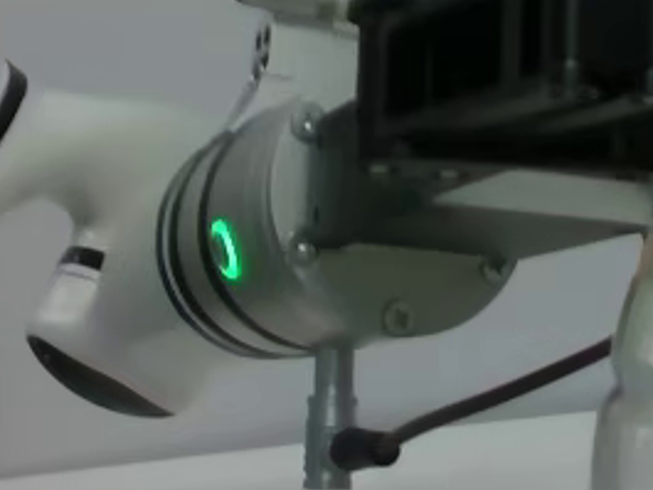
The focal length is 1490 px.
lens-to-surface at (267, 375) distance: 30.5 in
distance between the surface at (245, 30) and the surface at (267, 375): 7.0 in
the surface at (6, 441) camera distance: 30.3 in
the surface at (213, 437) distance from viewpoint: 30.8 in
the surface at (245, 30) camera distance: 28.3 in
